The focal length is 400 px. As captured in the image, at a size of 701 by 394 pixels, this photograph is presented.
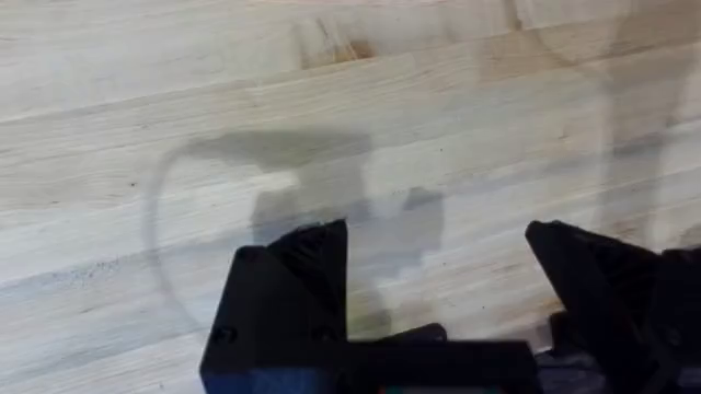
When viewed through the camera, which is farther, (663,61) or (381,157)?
(663,61)

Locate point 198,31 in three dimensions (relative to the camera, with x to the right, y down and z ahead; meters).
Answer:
(-0.137, -0.157, 0.368)

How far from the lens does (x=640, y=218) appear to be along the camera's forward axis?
0.469 metres

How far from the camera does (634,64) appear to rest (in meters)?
0.449

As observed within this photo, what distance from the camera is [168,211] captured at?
0.377m

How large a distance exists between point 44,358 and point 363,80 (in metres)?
0.399

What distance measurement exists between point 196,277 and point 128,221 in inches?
3.19

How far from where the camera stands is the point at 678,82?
461mm

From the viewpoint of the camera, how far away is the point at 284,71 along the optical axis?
1.261 ft

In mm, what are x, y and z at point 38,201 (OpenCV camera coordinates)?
(-276, 1, 357)

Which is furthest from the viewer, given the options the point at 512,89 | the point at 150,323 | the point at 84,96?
the point at 512,89

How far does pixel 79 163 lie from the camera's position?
36.0cm

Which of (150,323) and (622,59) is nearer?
(150,323)

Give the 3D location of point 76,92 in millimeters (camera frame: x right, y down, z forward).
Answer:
(-241, -97, 354)

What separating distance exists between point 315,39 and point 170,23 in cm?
13.3

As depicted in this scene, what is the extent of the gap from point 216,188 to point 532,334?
1.260 ft

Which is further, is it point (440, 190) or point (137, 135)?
point (440, 190)

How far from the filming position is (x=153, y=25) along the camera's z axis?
0.361m

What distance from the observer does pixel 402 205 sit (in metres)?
0.416

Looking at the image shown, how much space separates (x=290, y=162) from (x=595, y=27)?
36.4 centimetres

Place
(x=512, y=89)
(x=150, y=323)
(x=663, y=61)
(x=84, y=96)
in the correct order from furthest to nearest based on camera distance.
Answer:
(x=663, y=61) → (x=512, y=89) → (x=150, y=323) → (x=84, y=96)

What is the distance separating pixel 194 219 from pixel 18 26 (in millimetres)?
219

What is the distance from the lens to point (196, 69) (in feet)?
1.215
